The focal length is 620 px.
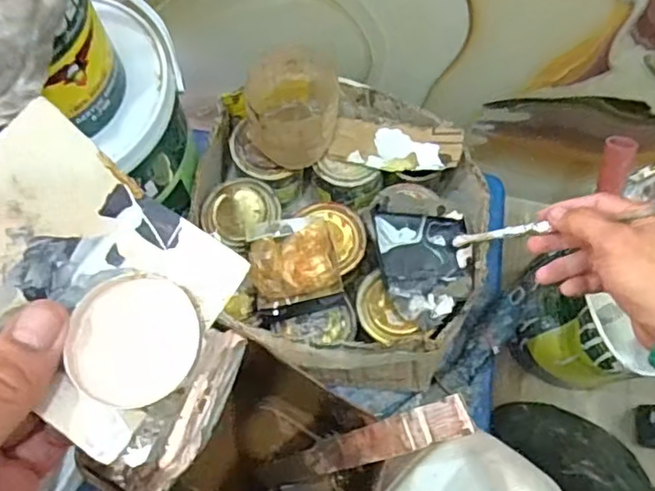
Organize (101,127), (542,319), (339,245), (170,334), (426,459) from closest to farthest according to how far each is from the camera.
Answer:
1. (170,334)
2. (426,459)
3. (101,127)
4. (339,245)
5. (542,319)

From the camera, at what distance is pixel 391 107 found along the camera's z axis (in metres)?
0.562

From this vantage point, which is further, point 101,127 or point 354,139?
point 354,139

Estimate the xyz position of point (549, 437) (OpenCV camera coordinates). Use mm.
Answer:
(208, 180, 584)

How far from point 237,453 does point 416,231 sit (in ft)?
0.831

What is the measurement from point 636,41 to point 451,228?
215 mm

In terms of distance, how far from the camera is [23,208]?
191 millimetres

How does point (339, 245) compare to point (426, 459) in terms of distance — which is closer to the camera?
point (426, 459)

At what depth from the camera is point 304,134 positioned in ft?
1.641

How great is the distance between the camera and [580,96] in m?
0.587

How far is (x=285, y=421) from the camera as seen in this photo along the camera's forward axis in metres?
0.569

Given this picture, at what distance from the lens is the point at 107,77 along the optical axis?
0.422 meters

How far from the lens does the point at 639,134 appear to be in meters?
0.612

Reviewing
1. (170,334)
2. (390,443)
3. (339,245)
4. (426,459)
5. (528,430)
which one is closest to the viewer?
(170,334)

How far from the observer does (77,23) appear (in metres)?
0.367

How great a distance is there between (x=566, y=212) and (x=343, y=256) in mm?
186

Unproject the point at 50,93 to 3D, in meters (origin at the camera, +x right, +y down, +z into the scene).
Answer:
(-0.167, -0.092, 0.376)

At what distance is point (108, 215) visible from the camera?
0.209 meters

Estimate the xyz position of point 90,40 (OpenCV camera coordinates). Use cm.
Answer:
(-14.8, -12.8, 38.9)

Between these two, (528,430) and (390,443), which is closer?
(390,443)

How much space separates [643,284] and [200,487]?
1.268 ft

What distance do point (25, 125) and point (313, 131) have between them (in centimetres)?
32.7

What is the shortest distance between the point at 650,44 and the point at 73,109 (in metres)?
0.449
